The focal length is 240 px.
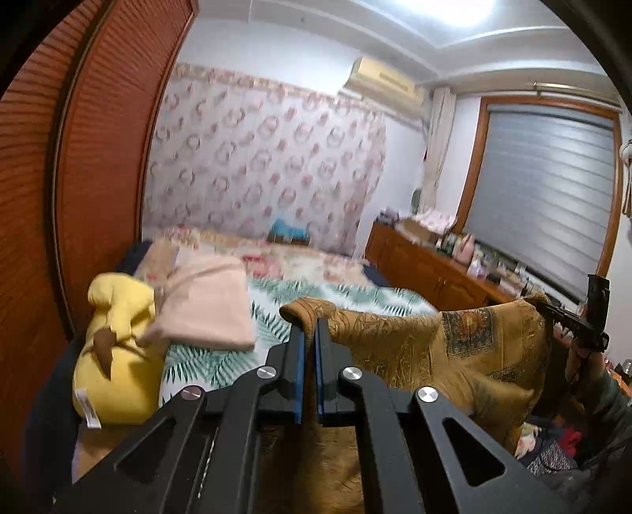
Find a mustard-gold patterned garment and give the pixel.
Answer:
(439, 348)

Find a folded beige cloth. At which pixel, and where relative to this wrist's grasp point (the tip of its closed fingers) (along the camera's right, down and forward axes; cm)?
[213, 312], offset (-14.9, 3.8, 23.3)

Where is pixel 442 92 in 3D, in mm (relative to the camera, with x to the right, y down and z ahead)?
(1341, -1749, 1725)

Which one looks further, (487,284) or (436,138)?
(436,138)

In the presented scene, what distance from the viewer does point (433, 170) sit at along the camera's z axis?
6.759 ft

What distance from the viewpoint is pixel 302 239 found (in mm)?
2129

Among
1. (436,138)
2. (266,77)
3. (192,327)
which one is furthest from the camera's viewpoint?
(436,138)

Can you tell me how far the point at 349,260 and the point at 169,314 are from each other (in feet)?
5.171

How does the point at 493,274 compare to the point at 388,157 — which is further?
the point at 388,157

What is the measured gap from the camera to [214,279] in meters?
0.431

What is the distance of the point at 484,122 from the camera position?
1.517 meters

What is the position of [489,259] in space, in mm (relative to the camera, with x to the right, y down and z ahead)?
(1404, -55, 1529)

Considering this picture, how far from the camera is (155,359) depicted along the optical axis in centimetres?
36.3

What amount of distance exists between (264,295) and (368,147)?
2.105 meters

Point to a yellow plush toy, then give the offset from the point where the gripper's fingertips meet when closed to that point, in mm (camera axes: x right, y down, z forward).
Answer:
(115,356), offset (-332, 119, 172)

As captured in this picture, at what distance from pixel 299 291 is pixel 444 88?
8.372ft

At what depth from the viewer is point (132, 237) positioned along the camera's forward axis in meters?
1.004

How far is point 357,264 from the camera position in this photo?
1778 millimetres

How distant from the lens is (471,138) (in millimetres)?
1689

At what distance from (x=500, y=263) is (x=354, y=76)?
197.0 cm
